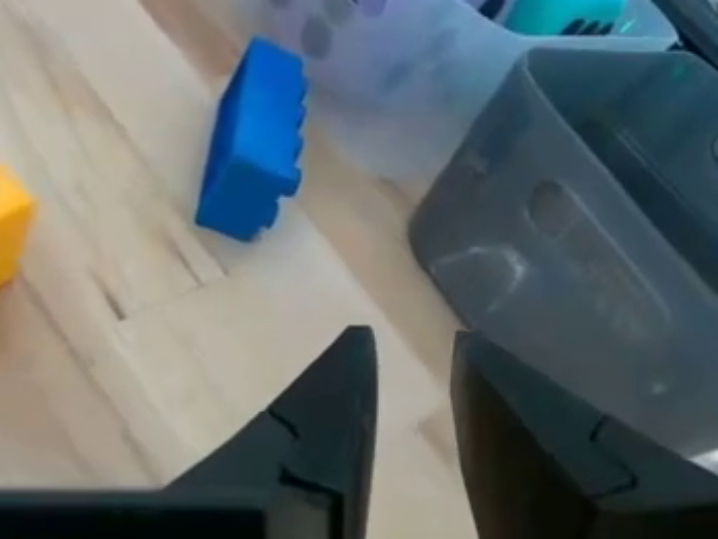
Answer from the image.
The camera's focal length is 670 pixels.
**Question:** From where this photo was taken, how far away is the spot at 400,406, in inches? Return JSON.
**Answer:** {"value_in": 8.3}

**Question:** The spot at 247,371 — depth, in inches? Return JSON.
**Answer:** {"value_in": 7.4}

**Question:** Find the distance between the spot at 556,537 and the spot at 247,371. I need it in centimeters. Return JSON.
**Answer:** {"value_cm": 13.2}

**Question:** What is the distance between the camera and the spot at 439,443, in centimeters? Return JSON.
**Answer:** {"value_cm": 21.0}

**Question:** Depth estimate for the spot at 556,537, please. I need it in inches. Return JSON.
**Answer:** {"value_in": 2.6}

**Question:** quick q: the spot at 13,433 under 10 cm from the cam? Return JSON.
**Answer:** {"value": false}

